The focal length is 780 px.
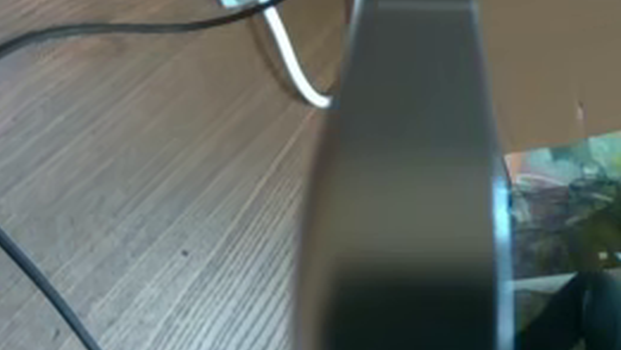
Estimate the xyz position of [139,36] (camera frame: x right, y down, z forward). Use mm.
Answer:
(-84, -69, 402)

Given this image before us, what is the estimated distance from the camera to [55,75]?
0.351 meters

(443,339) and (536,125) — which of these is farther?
(536,125)

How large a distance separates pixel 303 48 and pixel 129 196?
211 millimetres

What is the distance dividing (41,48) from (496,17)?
0.600 metres

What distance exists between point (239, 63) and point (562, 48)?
487 mm

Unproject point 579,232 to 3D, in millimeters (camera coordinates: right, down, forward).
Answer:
(849, 180, 2344)

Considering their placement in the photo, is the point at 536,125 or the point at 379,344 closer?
the point at 379,344

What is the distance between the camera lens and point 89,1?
1.229 feet

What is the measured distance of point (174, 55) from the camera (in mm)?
424

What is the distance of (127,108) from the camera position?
38.6 centimetres

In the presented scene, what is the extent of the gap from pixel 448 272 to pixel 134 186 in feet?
1.118

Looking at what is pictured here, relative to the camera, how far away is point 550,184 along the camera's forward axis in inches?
95.89

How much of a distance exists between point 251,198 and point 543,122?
0.533 m

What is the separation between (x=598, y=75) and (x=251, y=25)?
0.494 meters

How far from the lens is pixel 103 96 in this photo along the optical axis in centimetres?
37.4

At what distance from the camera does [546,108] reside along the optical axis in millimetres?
880

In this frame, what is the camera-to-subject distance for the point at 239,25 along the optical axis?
48.0 cm

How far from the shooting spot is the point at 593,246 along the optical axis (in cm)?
230.7

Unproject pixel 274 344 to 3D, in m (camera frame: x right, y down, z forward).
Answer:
(-0.020, 0.100, 0.465)
